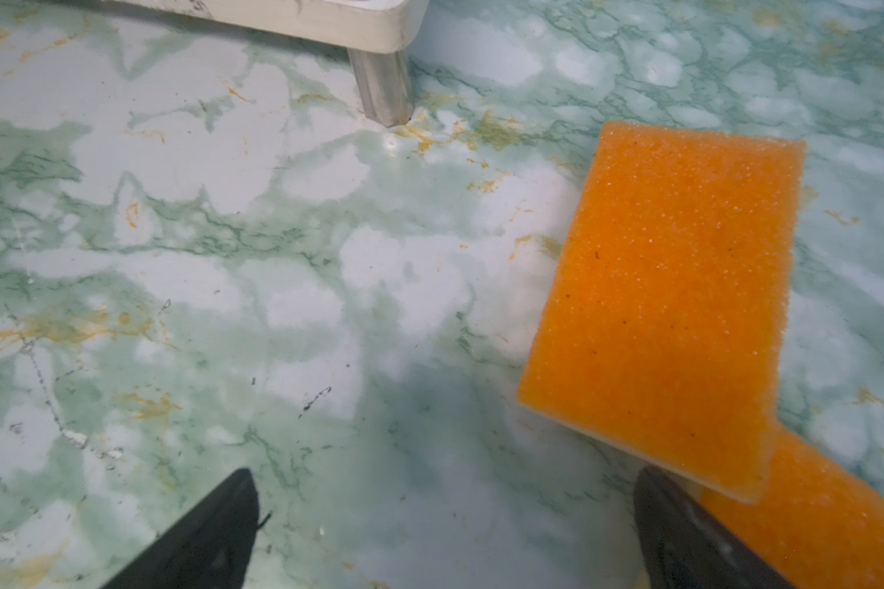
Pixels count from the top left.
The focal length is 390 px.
need to line the fingers up with the bright-orange rectangular sponge at <652, 364>, which way, left or right?
right
By how much should the gripper move forward to bring its tips level with the bright-orange rectangular sponge at <652, 364>?
about 0.033 metres
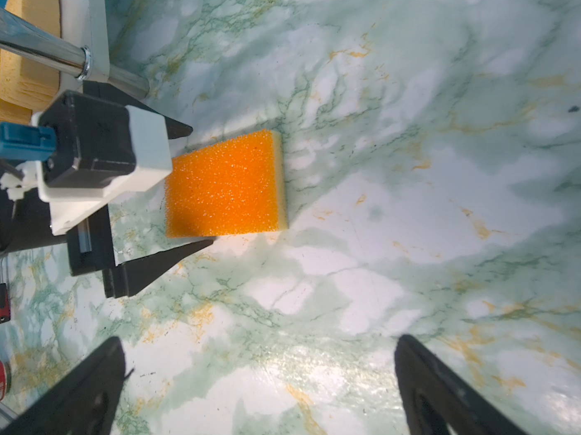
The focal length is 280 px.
need to line the fingers up with the grainy orange sponge at <224, 184>, which way, left or right?
left
By how much should the gripper move forward to bring its tips level with the grainy orange sponge at <224, 184>?
about 0.133 metres
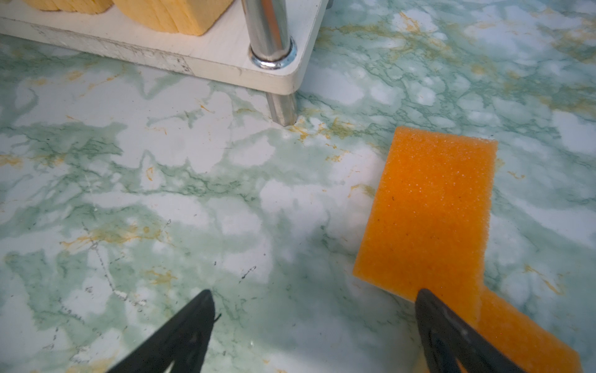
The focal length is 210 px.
need to line the fingers up with the grainy orange sponge at <423, 245>, which way, left or right?
right
By how much should the gripper move forward to bring its tips level with the grainy orange sponge at <423, 245>?
about 0.039 metres
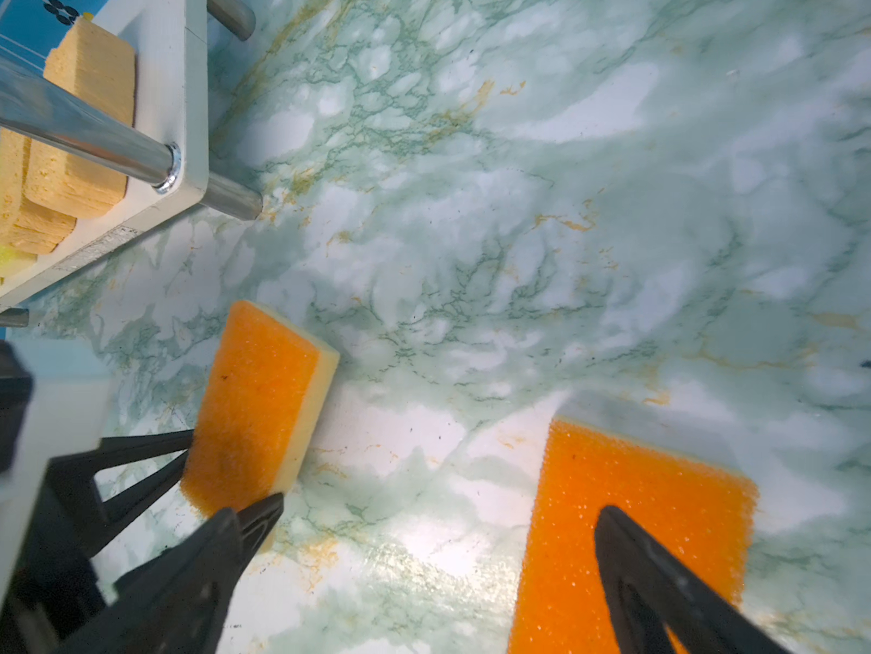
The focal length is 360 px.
need to line the fingers up with the grainy orange sponge at <273, 364>, which way, left or right?
left
By how much should the gripper move forward to bring its tips level with the grainy orange sponge at <273, 364>?
about 0.101 metres
